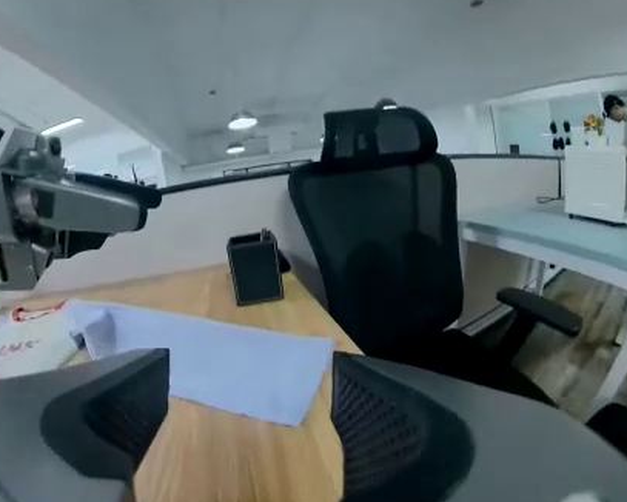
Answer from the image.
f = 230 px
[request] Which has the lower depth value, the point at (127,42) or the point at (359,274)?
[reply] point at (359,274)
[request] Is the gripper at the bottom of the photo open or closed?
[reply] The gripper is open.
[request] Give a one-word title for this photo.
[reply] Office
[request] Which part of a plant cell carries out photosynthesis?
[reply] Photosynthesis takes place in the chloroplasts.
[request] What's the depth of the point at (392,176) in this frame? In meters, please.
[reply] 0.650
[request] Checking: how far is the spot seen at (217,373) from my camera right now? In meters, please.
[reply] 0.247
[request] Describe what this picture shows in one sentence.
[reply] A gripper is held over a wooden desk with a light-coloured cloth and a black holder on it, next to a black mesh office chair in a bright office.
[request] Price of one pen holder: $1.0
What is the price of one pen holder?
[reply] One pen holder costs $1.0.
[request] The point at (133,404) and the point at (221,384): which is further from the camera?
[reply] point at (221,384)
